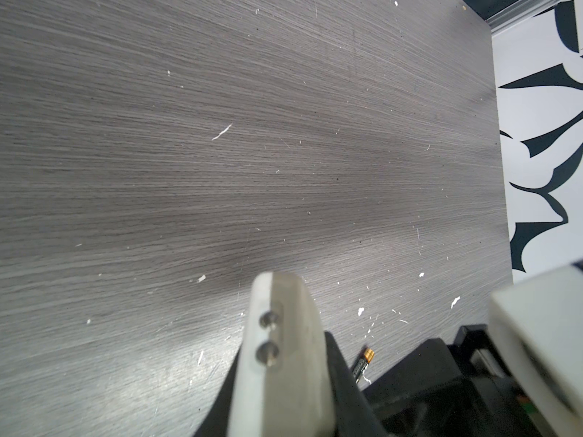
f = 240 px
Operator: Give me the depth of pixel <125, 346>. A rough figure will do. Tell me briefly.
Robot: Maybe 17 cm.
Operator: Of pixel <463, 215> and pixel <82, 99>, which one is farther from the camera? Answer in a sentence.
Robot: It's pixel <463, 215>.
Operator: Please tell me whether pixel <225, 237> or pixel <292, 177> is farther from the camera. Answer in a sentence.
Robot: Pixel <292, 177> is more distant.
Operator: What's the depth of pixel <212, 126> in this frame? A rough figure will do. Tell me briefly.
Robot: Somewhere near 20 cm.
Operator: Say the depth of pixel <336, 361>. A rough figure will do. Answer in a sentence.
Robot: I'd say 8 cm.
